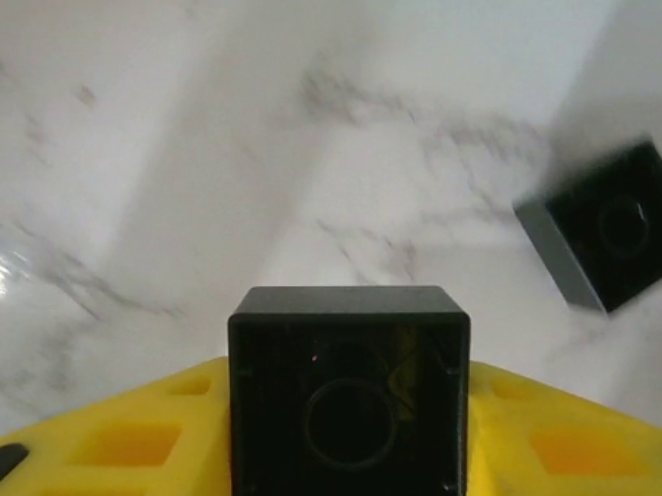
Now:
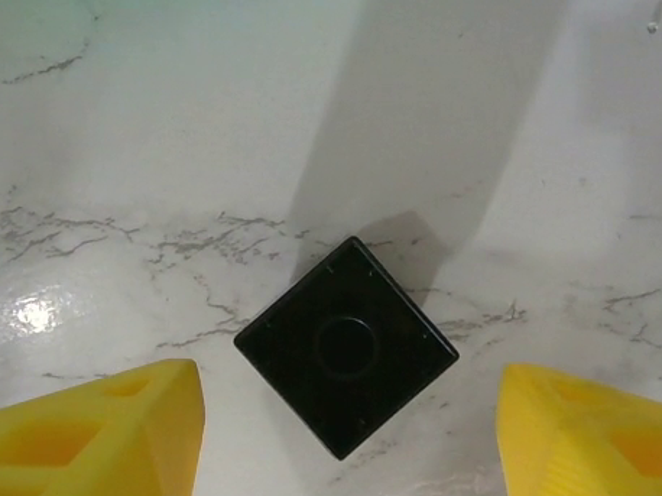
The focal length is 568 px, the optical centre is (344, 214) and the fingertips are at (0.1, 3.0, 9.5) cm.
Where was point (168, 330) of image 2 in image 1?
[432, 204]
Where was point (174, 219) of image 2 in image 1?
[453, 111]
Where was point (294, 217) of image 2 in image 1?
[552, 128]
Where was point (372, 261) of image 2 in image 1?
[660, 165]
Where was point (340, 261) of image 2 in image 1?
[631, 161]
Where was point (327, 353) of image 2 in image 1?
[608, 231]
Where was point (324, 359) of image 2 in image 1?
[606, 235]
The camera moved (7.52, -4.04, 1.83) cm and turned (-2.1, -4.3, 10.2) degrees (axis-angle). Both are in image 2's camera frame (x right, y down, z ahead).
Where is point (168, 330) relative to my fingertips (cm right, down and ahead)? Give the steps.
In image 1: (432, 204)
Lens distortion: small
Corrected for the turn = (432, 204) rotated by (2.1, 4.3, -10.2) degrees = (471, 163)
Disparity in x = 471 − 168 = 303 px
Pixels from centre = 471 − 344 = 127 px
Depth = (focal length × move right − pixels from centre × move ahead) ÷ disparity = (568 × 7.52 − 127 × 1.83) ÷ 303 = (4271.36 − 232.41) ÷ 303 = 4038.95 ÷ 303 = 13.3 cm
Right of the camera = (x − centre x) × depth ÷ focal length = (168 − 344) × 13.3 ÷ 568 = -4.1 cm
Down from the camera = (y − centre y) × depth ÷ focal length = (330 − 214) × 13.3 ÷ 568 = 2.7 cm
From the fingertips = (right, down, depth) − fingertips = (-4.1, 2.7, 13.3) − (0.1, 3.0, 9.5) = (-4.2, -0.3, 3.8) cm
Between the fingers? no
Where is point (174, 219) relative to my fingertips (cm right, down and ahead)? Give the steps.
In image 1: (453, 111)
Lens distortion: small
Corrected for the turn = (453, 111) rotated by (2.1, 4.3, -10.2) degrees = (476, 66)
Disparity in x = 476 − 174 = 302 px
Pixels from centre = 476 − 344 = 132 px
Depth = (focal length × move right − pixels from centre × move ahead) ÷ disparity = (568 × 7.52 − 132 × 1.83) ÷ 302 = (4271.36 − 241.56) ÷ 302 = 4029.8 ÷ 302 = 13.3 cm
Right of the camera = (x − centre x) × depth ÷ focal length = (174 − 344) × 13.3 ÷ 568 = -4.0 cm
Down from the camera = (y − centre y) × depth ÷ focal length = (219 − 214) × 13.3 ÷ 568 = 0.1 cm
From the fingertips = (right, down, depth) − fingertips = (-4.0, 0.1, 13.3) − (0.1, 3.0, 9.5) = (-4.1, -2.9, 3.8) cm
Between the fingers? no
